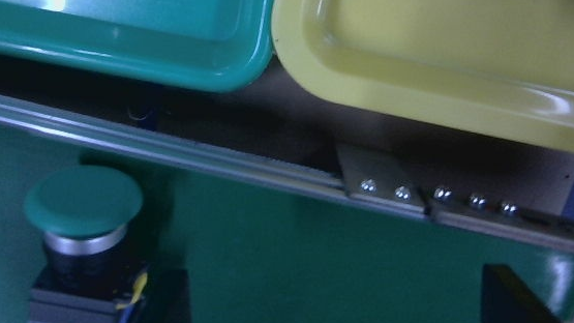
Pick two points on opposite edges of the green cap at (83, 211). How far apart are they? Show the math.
Physical span ≈ 2.8 cm
Edge pixels: (83, 166), (83, 237)
Apparent span = 237 - 166 = 71 px
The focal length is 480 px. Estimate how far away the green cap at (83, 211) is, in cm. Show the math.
Depth = focal length * physical span / apparent span = 480 * 2.8 / 71 = 18.9 cm
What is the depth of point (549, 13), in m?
0.238
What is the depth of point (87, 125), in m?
0.198
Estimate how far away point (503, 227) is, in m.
0.192
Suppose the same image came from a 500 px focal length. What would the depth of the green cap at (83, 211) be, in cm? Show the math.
Depth = focal length * physical span / apparent span = 500 * 2.8 / 71 = 19.7 cm
